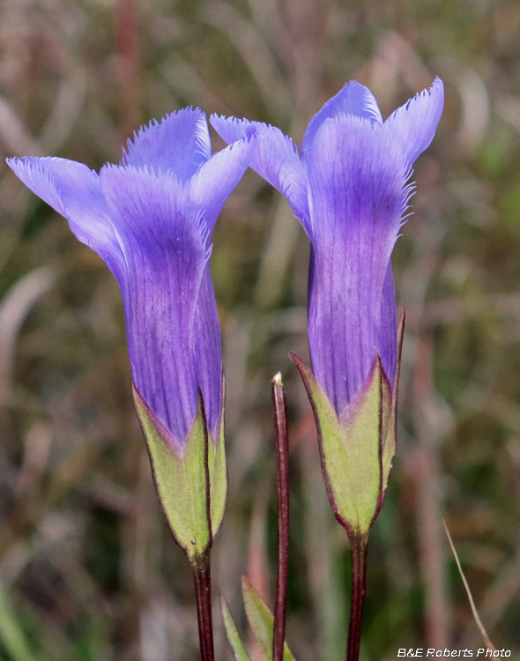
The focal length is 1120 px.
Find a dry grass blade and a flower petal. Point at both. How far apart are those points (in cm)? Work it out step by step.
Dry grass blade: pixel (470, 594), depth ~ 14.0 cm
Flower petal: pixel (353, 250), depth ~ 13.1 cm
Gap across the image ~ 4.5 cm
Depth gap = 14.0 - 13.1 = 0.9 cm
Straight-line distance = sqrt(gap across the image**2 + depth gap**2) = sqrt(4.5**2 + 0.9**2) = 4.6 cm
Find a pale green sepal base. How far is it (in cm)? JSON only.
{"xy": [358, 443], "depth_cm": 13.1}
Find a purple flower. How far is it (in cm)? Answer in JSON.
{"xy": [156, 254], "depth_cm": 12.9}
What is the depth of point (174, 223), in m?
0.126
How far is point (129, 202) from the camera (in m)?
0.124
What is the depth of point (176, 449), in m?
0.131
